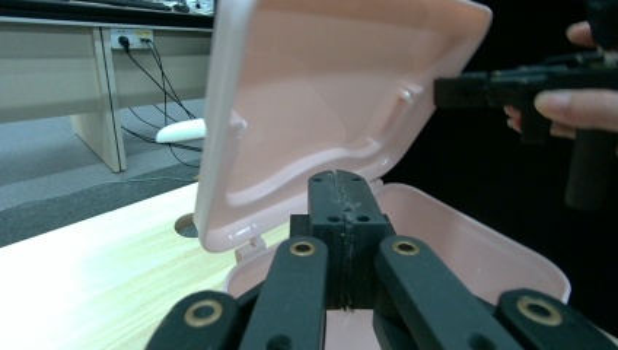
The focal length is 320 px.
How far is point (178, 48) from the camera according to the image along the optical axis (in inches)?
56.23

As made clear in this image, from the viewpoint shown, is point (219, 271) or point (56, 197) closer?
point (219, 271)

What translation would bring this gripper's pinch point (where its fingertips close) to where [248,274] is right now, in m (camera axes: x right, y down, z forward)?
(-0.048, 0.056, 0.089)

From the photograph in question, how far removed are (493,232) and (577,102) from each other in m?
0.119

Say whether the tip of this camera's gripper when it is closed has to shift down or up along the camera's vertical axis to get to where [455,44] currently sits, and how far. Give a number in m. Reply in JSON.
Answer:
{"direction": "up", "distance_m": 0.109}

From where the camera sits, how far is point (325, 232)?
0.078 metres

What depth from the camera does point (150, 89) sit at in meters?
1.423

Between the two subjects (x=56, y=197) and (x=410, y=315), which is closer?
(x=410, y=315)

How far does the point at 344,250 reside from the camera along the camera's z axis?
0.258 feet

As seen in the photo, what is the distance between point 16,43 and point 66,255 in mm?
1148

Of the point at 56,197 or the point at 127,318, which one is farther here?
the point at 56,197

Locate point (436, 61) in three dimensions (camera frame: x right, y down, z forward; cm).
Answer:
(10.2, -9.1, 25.3)

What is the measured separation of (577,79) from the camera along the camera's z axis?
20.4 cm

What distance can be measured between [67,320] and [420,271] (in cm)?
33.2

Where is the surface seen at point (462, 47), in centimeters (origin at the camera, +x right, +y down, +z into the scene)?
(12.1, -10.0, 24.7)

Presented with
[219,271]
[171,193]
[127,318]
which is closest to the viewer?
[127,318]

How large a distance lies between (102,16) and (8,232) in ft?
2.632

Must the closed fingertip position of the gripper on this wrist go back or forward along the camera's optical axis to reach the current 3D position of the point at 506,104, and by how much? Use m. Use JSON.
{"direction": "forward", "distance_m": 0.122}

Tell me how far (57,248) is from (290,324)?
15.52 inches

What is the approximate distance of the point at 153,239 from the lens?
369mm

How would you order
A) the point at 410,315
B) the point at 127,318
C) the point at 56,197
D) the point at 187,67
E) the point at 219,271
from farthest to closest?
the point at 187,67
the point at 56,197
the point at 219,271
the point at 127,318
the point at 410,315

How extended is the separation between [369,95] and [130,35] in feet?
4.541

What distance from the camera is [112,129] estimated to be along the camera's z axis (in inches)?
55.28

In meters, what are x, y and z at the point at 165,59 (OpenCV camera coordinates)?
(-0.641, -0.519, 1.405)

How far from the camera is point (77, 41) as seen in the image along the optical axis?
3.865ft

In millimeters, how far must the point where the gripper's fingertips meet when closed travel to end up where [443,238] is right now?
226

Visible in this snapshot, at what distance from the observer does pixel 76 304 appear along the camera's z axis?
28.6 centimetres
